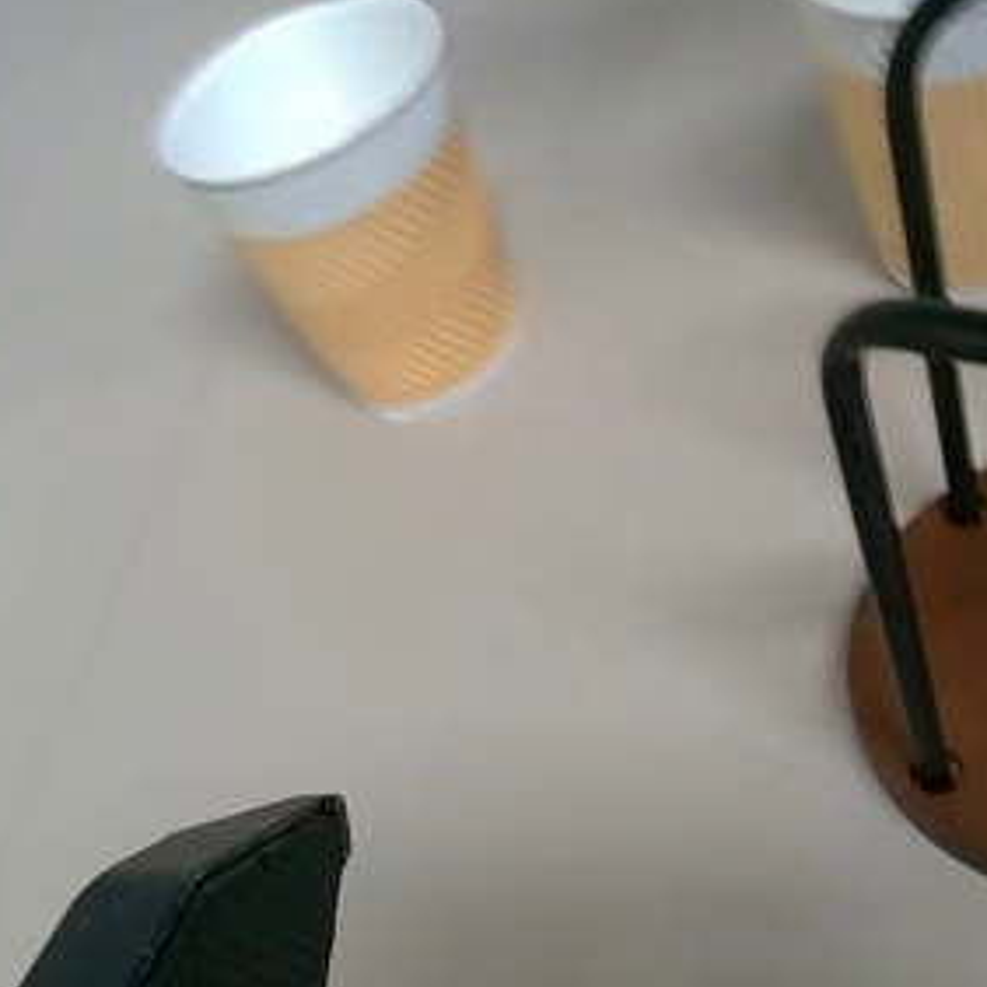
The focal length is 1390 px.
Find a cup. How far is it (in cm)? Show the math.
Position in the image: (383, 232)
Opposite edges: (250, 28), (503, 345)
Size in the image = √((503 - 250)² + (345 - 28)²) = 406 px
Real size ≈ 10.0 cm
Distance = focal length · real size / size in the image = 1390 · 10.0 / 406 = 34.2 cm
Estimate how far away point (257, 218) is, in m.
0.321
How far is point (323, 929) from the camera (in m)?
0.100
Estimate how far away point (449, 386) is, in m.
0.363
